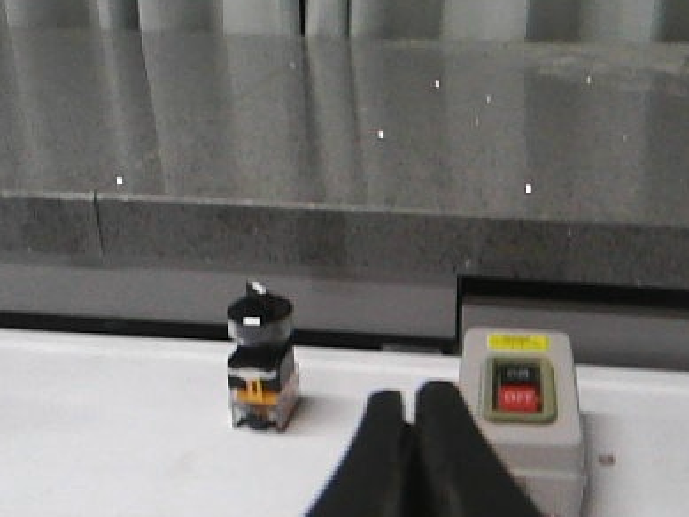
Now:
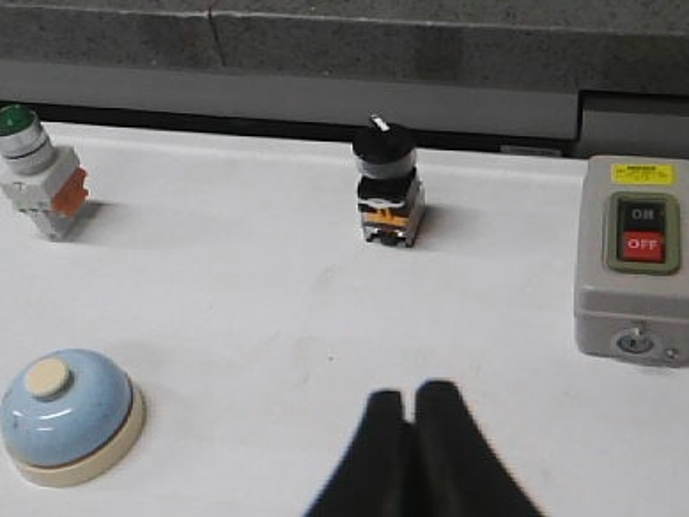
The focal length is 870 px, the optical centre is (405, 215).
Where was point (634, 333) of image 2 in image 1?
hidden
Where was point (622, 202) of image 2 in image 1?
[498, 365]
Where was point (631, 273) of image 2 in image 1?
[508, 423]
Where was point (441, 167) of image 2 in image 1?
[319, 362]
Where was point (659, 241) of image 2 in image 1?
[535, 395]
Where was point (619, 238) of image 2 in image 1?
[495, 393]
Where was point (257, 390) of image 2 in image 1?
out of view
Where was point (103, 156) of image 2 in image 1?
out of view
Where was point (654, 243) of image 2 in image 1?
[530, 396]
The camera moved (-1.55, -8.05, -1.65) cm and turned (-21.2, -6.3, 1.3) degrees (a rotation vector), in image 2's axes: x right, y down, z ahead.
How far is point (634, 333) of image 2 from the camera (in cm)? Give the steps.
In image 1: hidden, so can't triangulate
Depth ≈ 41.0 cm
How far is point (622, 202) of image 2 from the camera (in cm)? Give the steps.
In image 1: (498, 365)
Lens distortion: small
Corrected for the turn = (498, 365) rotated by (21.2, 6.3, -1.3) degrees = (598, 35)
Disparity in y = 35 - 202 = -167 px
Pixels from centre = 35 - 215 = -180 px
Depth = (focal length · move down - pixels from centre · move ahead) / disparity = (870 · (-8.05) - (-180) · (-1.65)) / (-167) = (-7003.5 - 297) / (-167) = -7300.5 / (-167) = 43.7 cm
